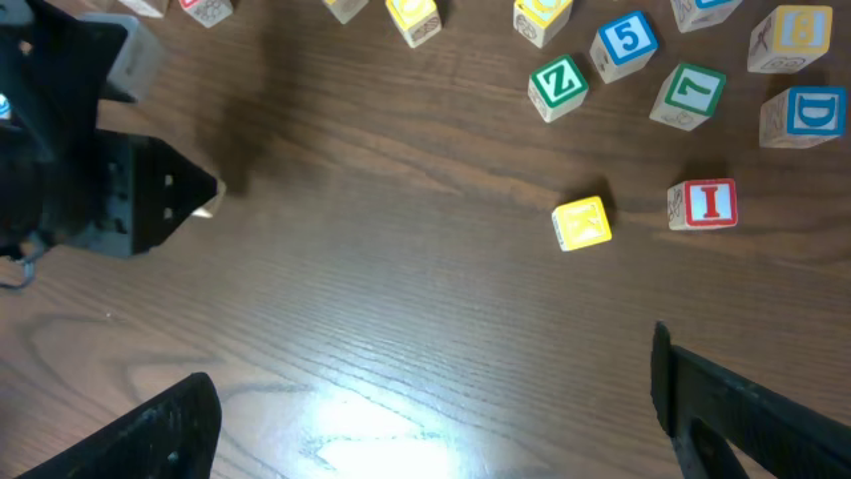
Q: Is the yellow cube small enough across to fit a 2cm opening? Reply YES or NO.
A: NO
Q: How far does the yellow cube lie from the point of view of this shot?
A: 28.7cm
